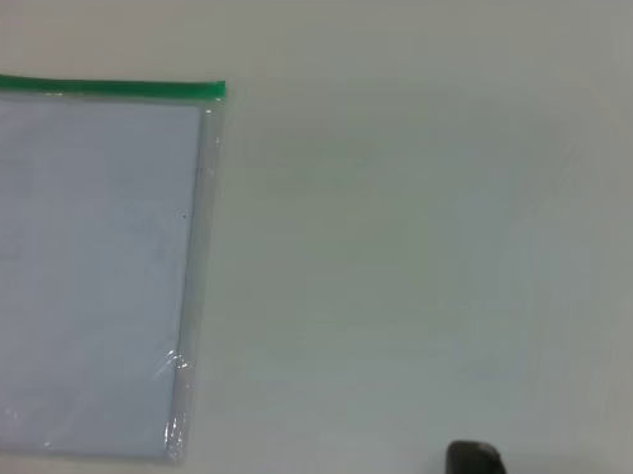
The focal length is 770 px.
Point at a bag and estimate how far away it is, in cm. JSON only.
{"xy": [67, 267], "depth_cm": 46.8}
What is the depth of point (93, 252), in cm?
47.0
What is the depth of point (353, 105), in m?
0.488
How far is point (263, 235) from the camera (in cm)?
46.9
